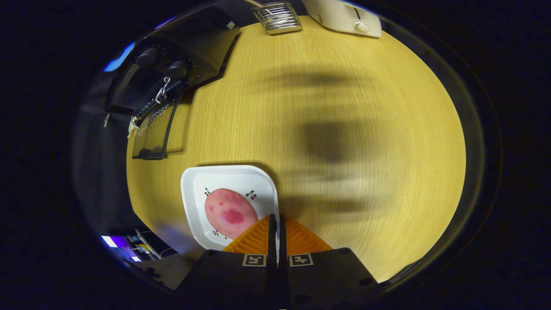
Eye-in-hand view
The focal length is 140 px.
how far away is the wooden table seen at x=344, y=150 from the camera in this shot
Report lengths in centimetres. approximately 13.2 cm
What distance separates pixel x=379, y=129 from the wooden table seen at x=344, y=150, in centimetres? approximately 5.2 cm
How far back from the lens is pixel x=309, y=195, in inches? approximately 5.6 in
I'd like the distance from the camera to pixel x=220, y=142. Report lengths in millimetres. approximately 178 mm
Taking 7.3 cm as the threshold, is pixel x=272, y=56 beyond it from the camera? yes
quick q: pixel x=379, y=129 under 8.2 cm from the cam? no
